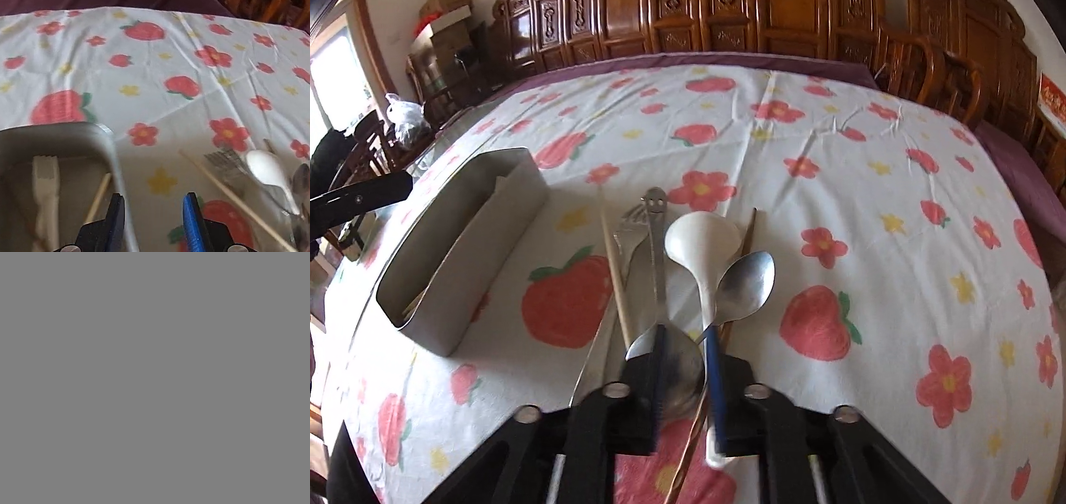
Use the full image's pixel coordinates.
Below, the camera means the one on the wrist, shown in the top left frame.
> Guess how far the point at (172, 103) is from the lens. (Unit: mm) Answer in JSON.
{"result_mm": 357}
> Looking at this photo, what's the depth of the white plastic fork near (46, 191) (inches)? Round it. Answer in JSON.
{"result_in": 9}
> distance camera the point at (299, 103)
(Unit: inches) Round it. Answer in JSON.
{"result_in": 16}
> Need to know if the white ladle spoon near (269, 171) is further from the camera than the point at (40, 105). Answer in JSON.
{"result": false}
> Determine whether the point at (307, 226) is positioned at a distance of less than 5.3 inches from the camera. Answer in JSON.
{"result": false}
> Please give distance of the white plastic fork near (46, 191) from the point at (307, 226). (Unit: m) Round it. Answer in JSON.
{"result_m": 0.28}
